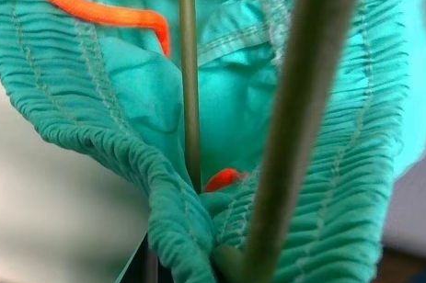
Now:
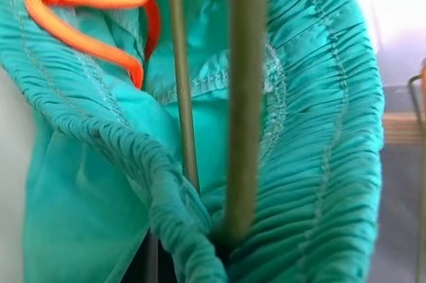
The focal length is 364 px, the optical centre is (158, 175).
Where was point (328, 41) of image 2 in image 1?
moved
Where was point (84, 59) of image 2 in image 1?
moved
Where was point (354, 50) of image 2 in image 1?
moved
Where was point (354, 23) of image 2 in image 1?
moved
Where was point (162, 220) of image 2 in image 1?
moved
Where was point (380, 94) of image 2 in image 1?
moved
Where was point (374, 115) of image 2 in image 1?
moved
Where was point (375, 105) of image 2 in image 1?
moved
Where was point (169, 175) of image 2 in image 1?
moved
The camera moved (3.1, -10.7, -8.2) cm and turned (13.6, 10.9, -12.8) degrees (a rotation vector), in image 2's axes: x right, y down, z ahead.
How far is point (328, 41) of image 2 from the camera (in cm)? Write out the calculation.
Same point in image 1: it moved, so can't triangulate
Estimated depth ≈ 9.5 cm
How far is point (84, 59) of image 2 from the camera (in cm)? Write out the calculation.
Same point in image 1: it moved, so can't triangulate
Estimated depth ≈ 11.0 cm
